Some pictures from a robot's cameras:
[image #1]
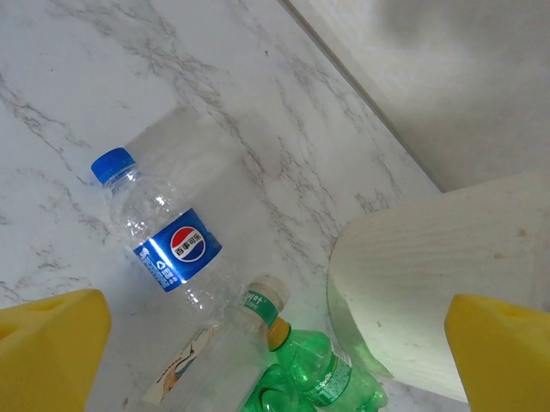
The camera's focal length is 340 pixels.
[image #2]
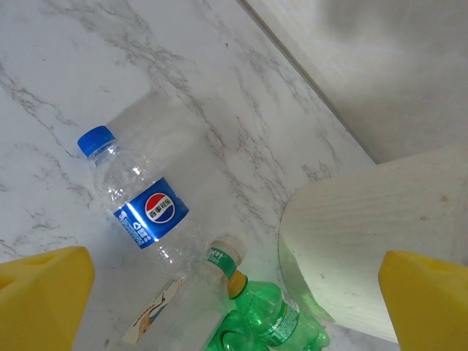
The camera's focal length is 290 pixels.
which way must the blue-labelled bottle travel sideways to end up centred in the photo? Right
